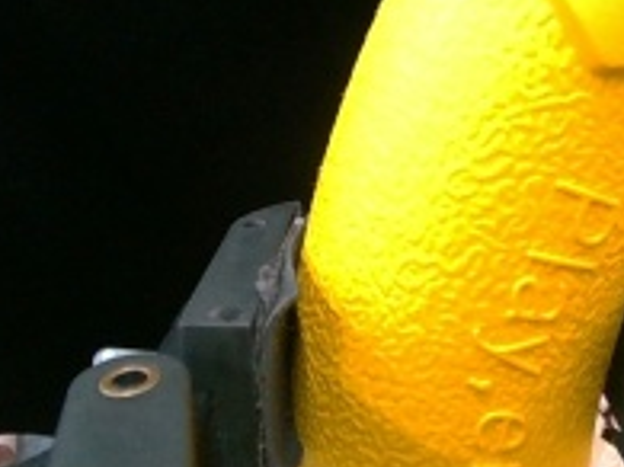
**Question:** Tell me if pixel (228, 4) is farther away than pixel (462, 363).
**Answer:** Yes

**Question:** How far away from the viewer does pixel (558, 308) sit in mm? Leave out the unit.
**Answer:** 72

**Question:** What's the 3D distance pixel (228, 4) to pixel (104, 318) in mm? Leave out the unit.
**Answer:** 592

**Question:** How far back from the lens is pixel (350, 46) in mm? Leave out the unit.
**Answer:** 1103

